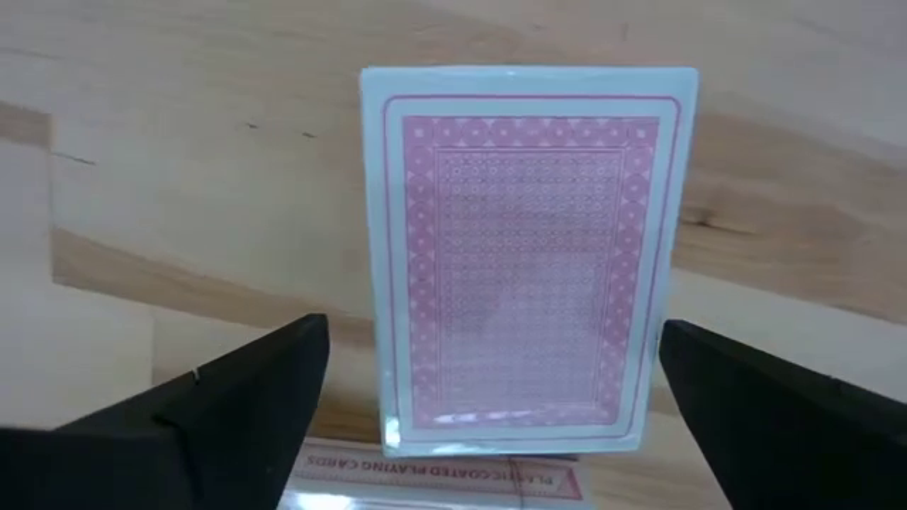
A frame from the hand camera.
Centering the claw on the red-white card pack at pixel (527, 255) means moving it 0.005m to the right and 0.022m up.
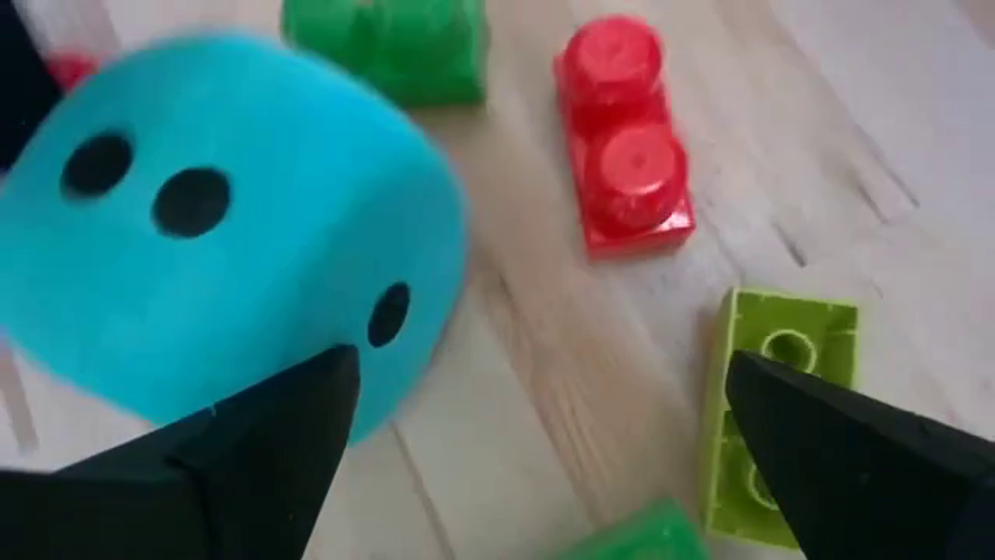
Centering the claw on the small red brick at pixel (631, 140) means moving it 0.024m to the right and 0.044m up.
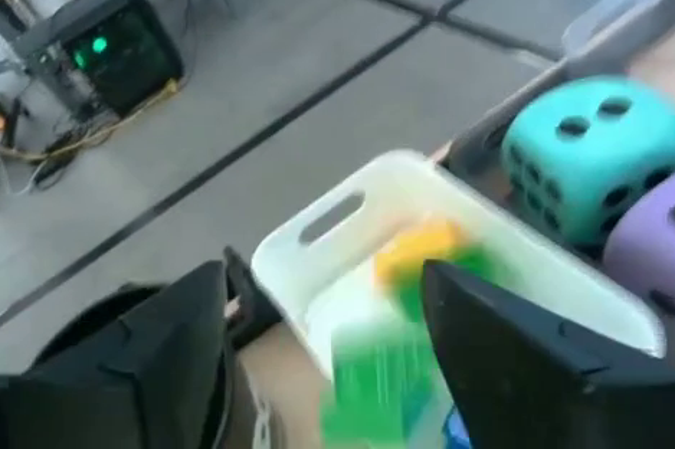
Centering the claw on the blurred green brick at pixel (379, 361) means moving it 0.044m to the right and 0.133m down.
